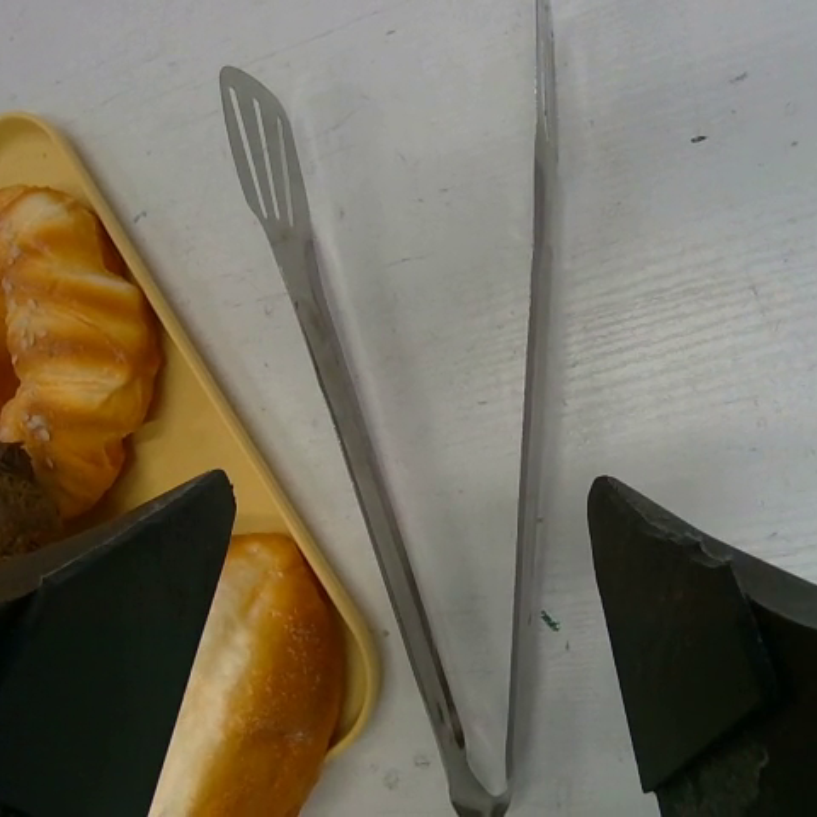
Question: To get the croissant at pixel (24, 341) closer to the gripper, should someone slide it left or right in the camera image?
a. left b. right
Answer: b

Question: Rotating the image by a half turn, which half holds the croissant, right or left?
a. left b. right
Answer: b

